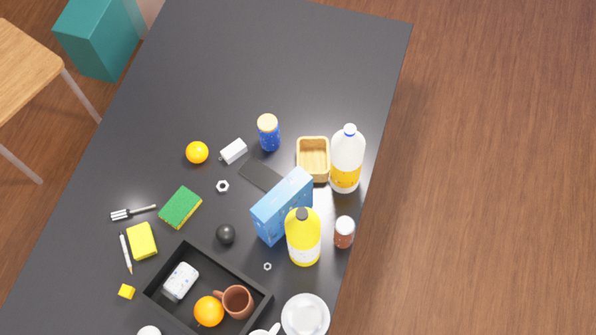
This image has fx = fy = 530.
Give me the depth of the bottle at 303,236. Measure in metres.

About 1.25 m.

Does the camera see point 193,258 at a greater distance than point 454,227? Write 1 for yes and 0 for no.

0

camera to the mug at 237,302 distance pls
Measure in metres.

About 1.43 m.

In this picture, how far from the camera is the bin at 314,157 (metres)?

About 1.61 m.

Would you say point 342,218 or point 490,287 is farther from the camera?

Point 490,287.

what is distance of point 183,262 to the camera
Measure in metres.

About 1.44 m.

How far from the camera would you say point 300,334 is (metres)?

About 1.39 m.

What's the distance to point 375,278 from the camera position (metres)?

About 2.15 m.

